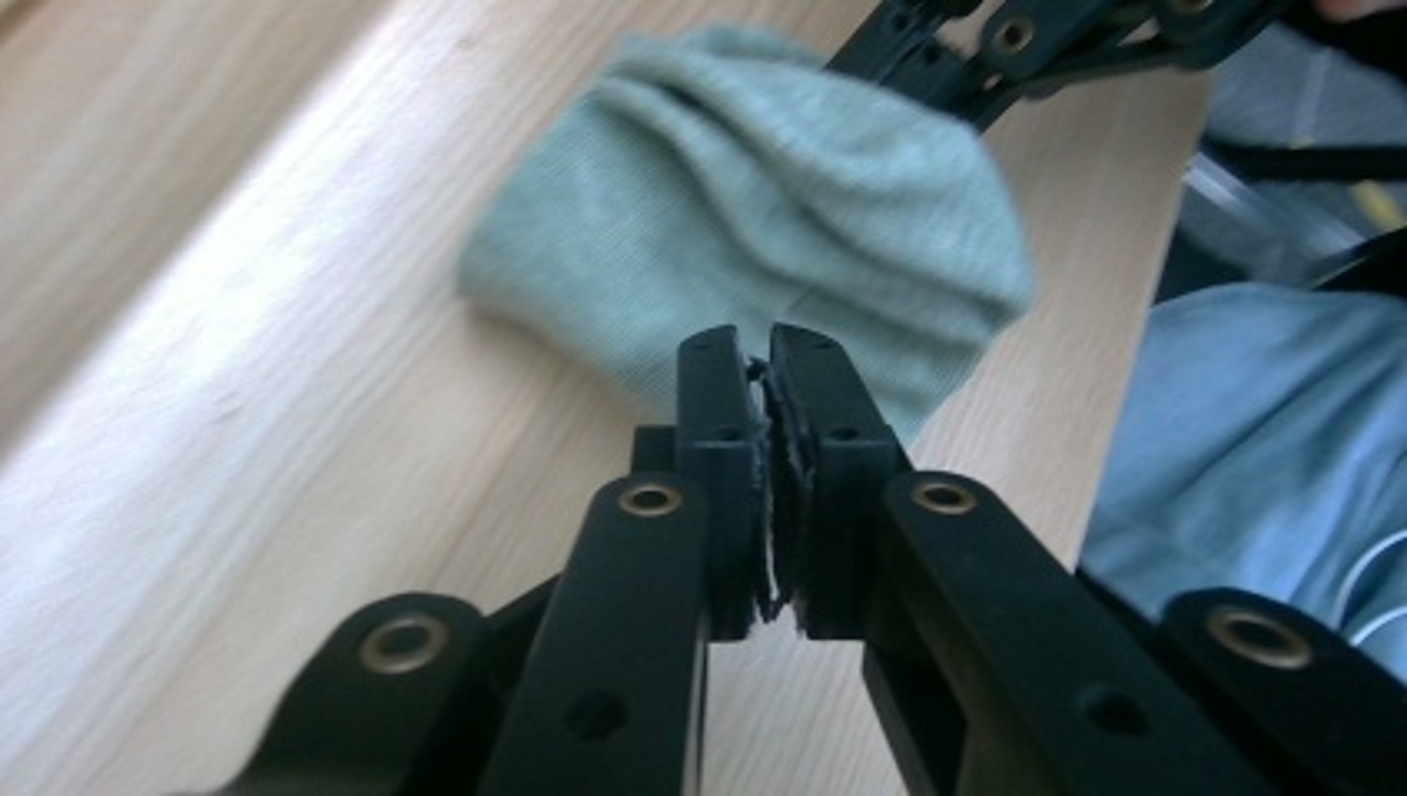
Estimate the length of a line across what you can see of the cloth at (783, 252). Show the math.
Physical size ≈ 7.7 cm
Endpoints: (564, 116), (970, 368)
Apparent size = √((970 − 564)² + (368 − 116)²) = 478 px
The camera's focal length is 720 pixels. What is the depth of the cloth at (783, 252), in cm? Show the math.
Distance from the camera = focal length × physical size ÷ apparent size = 720 × 7.7 ÷ 478 = 11.6 cm
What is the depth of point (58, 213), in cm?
11.5
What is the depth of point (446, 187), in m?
0.133
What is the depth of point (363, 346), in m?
0.123
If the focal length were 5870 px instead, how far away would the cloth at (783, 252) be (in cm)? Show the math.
Distance from the camera = focal length × physical size ÷ apparent size = 5870 × 7.7 ÷ 478 = 94.6 cm
